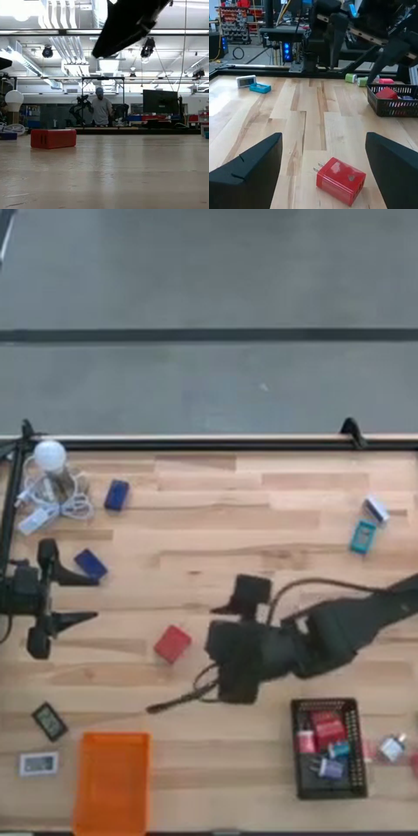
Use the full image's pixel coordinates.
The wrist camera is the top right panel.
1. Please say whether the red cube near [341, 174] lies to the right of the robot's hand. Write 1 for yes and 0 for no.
1
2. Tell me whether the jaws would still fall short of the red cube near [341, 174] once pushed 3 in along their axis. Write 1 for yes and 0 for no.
1
